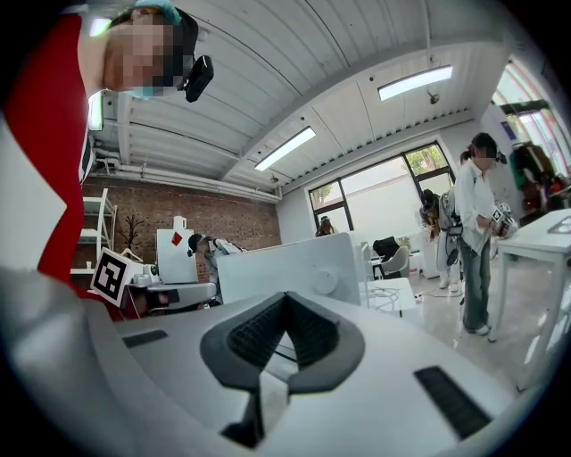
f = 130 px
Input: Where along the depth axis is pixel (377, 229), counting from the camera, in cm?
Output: 271.4
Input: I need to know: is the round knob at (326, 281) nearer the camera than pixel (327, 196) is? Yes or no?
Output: yes
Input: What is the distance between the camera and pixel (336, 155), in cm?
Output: 282.3
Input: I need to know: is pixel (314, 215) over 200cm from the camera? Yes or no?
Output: yes
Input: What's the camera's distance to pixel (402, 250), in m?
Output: 1.203
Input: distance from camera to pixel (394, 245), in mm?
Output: 2075
